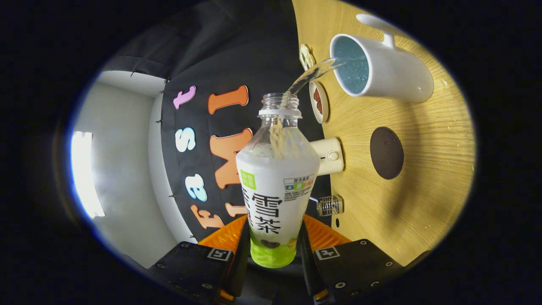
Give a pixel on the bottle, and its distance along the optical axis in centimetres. (276, 187), 8 centimetres
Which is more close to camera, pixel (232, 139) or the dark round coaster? dark round coaster
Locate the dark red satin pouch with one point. not visible
